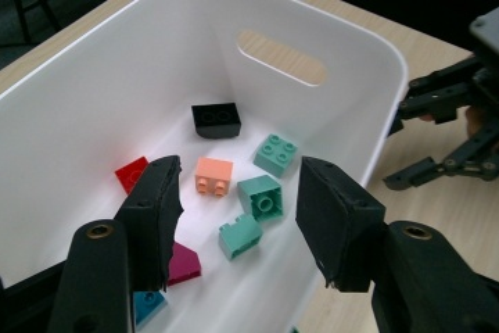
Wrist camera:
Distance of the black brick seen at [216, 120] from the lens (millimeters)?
about 310 mm
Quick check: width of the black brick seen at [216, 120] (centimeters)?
about 4.6 cm
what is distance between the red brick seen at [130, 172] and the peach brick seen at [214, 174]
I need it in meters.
about 0.078 m
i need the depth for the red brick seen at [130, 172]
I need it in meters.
about 0.279 m
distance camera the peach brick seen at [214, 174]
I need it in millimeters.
about 267 mm
